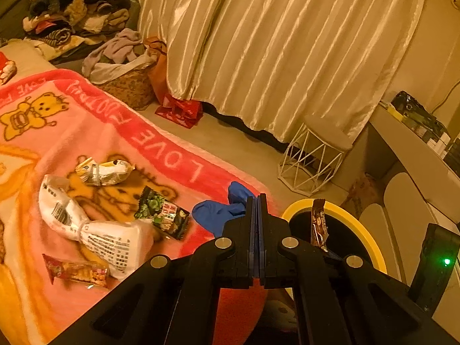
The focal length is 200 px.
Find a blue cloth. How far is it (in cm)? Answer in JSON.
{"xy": [210, 215], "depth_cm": 14.0}
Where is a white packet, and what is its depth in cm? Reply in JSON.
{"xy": [123, 245], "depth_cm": 16.6}
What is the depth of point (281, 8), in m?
1.085
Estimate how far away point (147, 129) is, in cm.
39.3
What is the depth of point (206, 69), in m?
1.374
